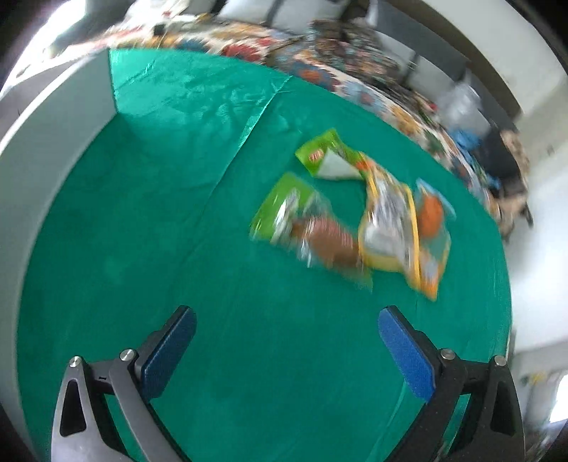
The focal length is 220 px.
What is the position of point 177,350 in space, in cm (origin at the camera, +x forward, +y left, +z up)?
(8.5, 5.1, -5.0)

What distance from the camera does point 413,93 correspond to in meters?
0.664

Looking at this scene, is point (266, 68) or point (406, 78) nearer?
point (266, 68)

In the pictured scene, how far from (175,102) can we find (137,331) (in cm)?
25.7

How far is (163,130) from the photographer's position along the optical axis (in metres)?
0.187

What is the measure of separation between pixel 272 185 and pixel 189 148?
0.311 ft

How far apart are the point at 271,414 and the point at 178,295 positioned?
0.380 ft

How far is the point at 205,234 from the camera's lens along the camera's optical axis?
0.545 ft

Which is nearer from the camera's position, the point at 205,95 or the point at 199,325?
the point at 199,325

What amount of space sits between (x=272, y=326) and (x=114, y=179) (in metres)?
0.196

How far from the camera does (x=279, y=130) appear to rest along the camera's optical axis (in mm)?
235

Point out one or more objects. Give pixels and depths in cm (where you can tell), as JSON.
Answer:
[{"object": "green packet", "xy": [328, 156], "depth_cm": 20.9}, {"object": "yellow-edged packet", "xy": [388, 227], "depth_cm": 19.9}, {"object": "grey wall", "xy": [53, 117]}, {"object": "green cloth", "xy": [149, 220], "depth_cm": 15.4}]

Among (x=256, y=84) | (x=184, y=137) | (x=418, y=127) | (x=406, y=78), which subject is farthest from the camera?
(x=406, y=78)

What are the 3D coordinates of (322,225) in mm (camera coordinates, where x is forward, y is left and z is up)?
(180, -30, 16)

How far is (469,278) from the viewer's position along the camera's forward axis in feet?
0.887

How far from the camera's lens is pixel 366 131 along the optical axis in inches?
11.83

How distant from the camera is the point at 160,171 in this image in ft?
0.562

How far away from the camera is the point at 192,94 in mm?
219
